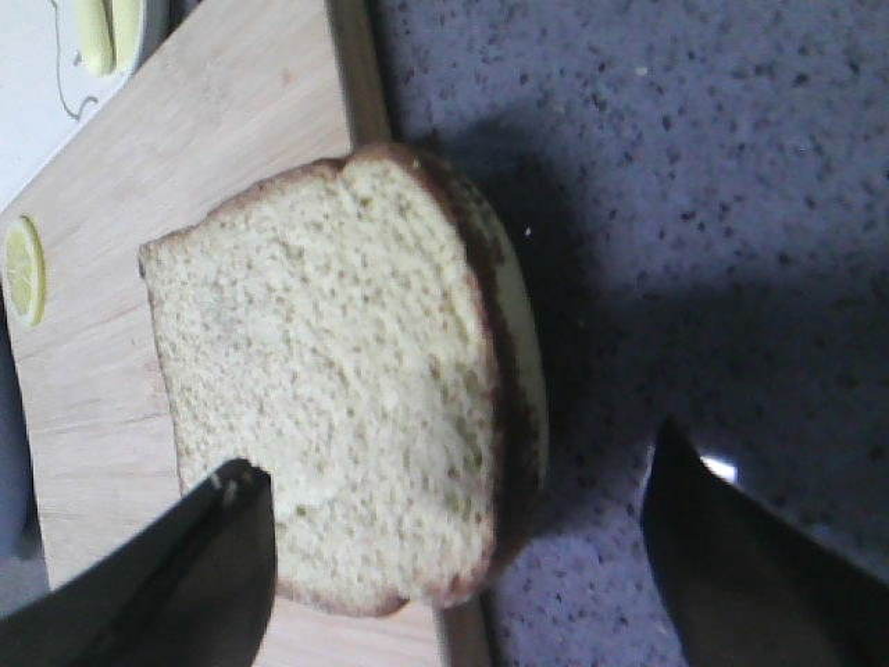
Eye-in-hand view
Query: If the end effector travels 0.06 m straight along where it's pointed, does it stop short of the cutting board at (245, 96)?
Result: Yep
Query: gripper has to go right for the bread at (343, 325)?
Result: Nope
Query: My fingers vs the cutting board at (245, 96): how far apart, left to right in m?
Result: Left: 0.066 m
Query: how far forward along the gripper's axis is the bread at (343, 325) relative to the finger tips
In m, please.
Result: Approx. 0.055 m
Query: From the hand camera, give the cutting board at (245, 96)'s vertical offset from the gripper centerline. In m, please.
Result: Up: 0.060 m
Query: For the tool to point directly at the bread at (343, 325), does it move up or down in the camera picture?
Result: Up
